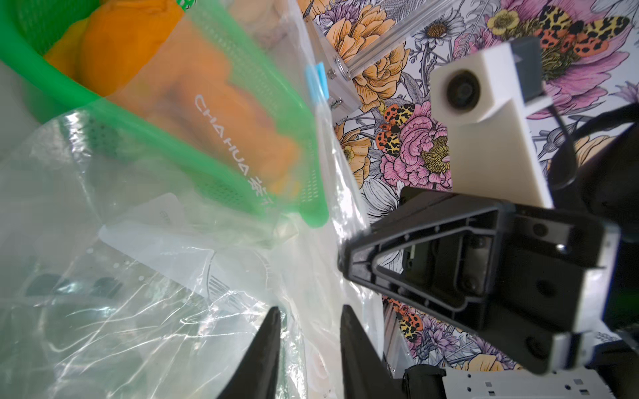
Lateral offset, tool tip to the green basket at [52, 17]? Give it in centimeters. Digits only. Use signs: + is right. -22.1
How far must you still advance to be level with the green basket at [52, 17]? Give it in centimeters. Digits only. 17.0
